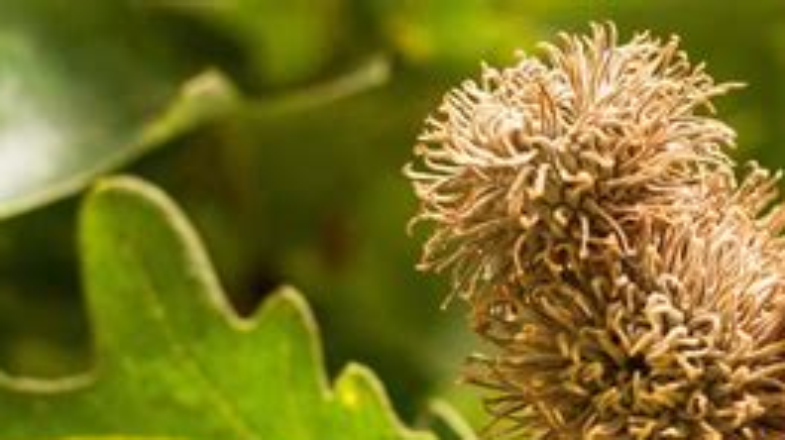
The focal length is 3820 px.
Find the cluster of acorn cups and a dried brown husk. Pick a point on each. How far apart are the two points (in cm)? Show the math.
Cluster of acorn cups: at (718, 402), depth: about 28.8 cm
Dried brown husk: at (563, 156), depth: about 28.9 cm
Offset across the image: about 2.2 cm
Depth offset = 28.9 - 28.8 = 0.1 cm
Straight-line distance = sqrt(offset across the image^2 + depth offset^2) = sqrt(2.2^2 + 0.1^2) = 2.2 cm
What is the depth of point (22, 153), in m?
0.43
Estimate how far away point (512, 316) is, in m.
0.29
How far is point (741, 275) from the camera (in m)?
0.29
